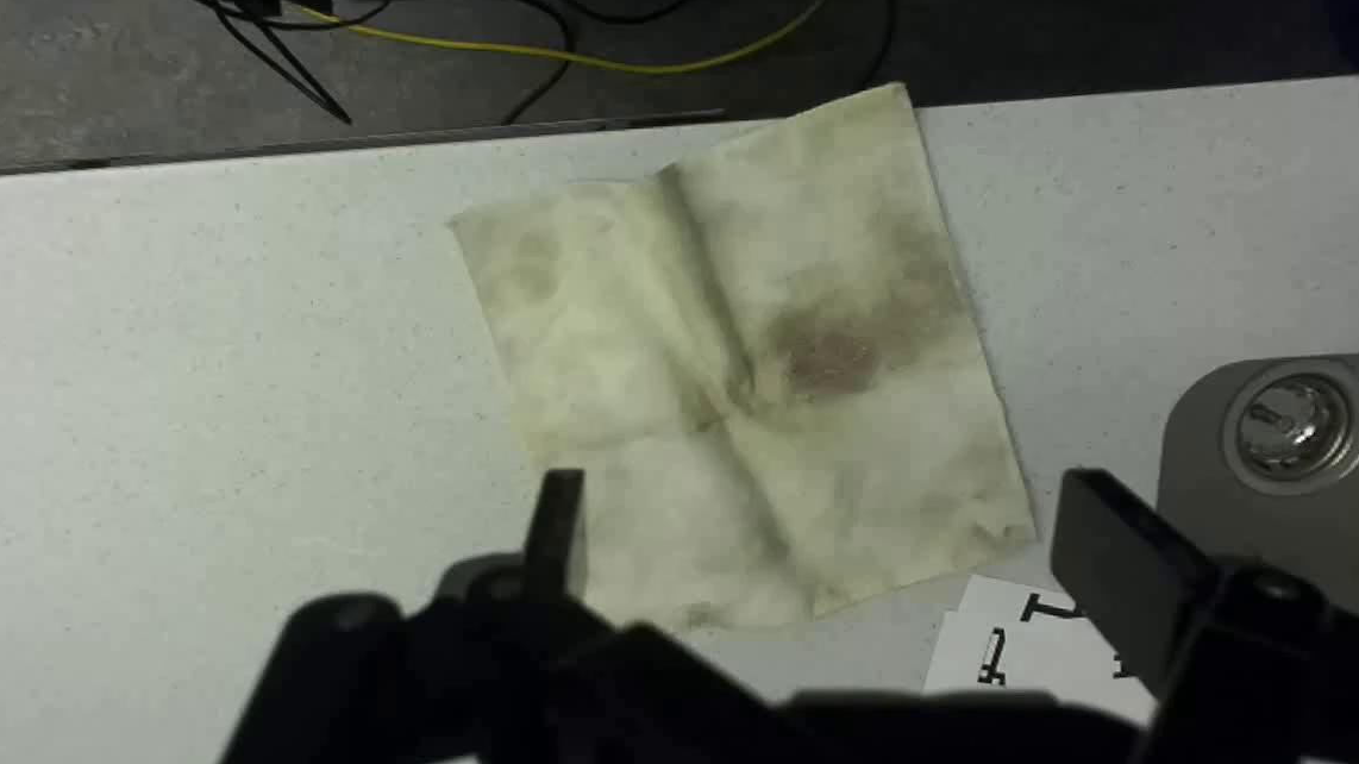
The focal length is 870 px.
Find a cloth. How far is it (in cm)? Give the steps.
Location: (725, 305)
Opposite edges: (679, 161), (815, 613)
Span in pixels = sqrt((815 - 679)^2 + (613 - 161)^2) = 472 px
True span: about 28.8 cm
Depth = focal length * true span / span in pixels = 870 * 28.8 / 472 = 53.1 cm
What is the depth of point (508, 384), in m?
0.511
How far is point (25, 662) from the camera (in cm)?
57.7
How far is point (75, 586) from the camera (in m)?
0.559
